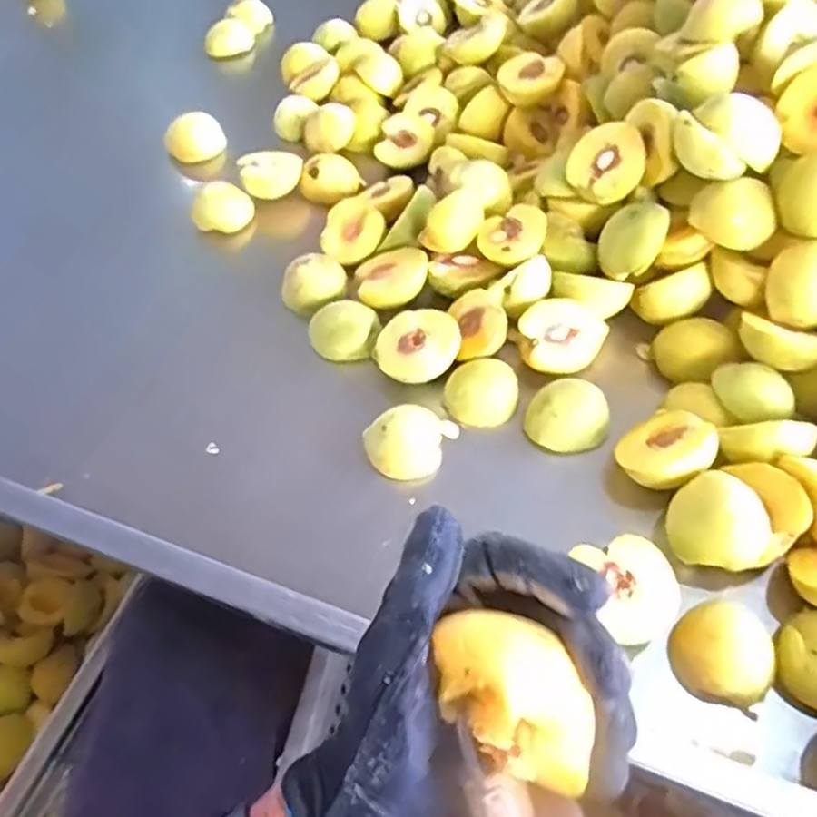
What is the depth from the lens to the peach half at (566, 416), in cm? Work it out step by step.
Opposite edges: (523, 417), (610, 416)
Physical span across the view ≈ 6.7 cm
Apparent span = √((610 - 523)² + (417 - 416)²) = 87 px
Focal length ≈ 720 px
Depth = focal length × physical span / apparent span = 720 × 6.7 / 87 = 55.4 cm
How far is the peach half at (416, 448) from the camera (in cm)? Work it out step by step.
Opposite edges: (368, 426), (439, 468)
Physical span across the view ≈ 6.3 cm
Apparent span = √((439 - 368)² + (468 - 426)²) = 82 px
Depth = focal length × physical span / apparent span = 720 × 6.3 / 82 = 55.3 cm
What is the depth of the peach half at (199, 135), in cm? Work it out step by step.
Opposite edges: (163, 138), (226, 138)
Physical span across the view ≈ 7.1 cm
Apparent span = 226 - 163 = 63 px
Depth = focal length × physical span / apparent span = 720 × 7.1 / 63 = 81.1 cm
